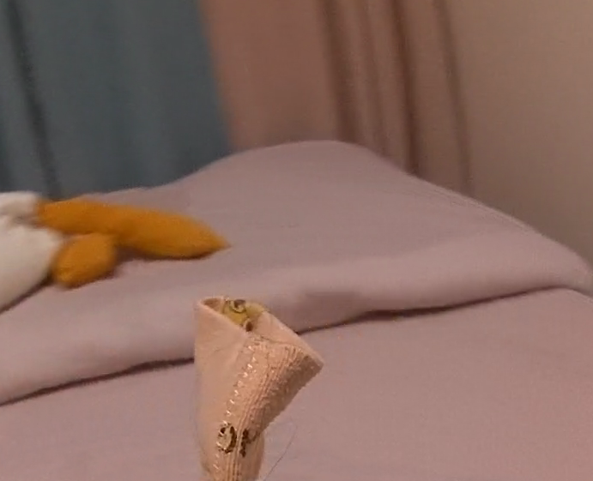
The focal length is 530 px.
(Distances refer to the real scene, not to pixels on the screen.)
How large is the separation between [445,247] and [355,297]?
153 mm

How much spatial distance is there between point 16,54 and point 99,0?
9.53 inches

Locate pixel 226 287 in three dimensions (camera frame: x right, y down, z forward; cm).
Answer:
(-8.4, 5.6, 63.1)

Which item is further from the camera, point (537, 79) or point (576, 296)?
point (537, 79)

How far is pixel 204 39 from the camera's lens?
1.292 meters

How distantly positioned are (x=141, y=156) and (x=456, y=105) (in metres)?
0.899

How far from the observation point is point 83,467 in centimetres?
44.0

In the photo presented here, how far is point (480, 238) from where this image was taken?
0.712 metres

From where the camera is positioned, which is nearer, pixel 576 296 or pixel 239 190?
pixel 576 296

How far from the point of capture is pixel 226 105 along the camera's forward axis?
1350mm

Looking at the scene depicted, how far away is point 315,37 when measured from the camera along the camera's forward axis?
1347 millimetres

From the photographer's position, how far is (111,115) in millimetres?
1261

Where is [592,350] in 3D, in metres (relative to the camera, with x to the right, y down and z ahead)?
(0.339, 0.103, 0.528)

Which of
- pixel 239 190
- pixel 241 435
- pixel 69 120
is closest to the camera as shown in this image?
pixel 241 435

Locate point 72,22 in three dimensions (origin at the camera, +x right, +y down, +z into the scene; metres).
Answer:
(-0.520, -0.571, 1.161)

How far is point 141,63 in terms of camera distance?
123.1 centimetres

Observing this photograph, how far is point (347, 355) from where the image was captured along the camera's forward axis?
582 mm

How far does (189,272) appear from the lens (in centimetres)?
73.4

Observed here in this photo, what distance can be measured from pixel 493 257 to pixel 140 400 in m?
0.482

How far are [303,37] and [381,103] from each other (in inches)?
10.89

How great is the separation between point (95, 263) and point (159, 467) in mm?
413

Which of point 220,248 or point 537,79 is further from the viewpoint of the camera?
point 537,79

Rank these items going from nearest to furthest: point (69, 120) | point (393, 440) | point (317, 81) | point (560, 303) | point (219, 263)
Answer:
1. point (393, 440)
2. point (560, 303)
3. point (219, 263)
4. point (69, 120)
5. point (317, 81)
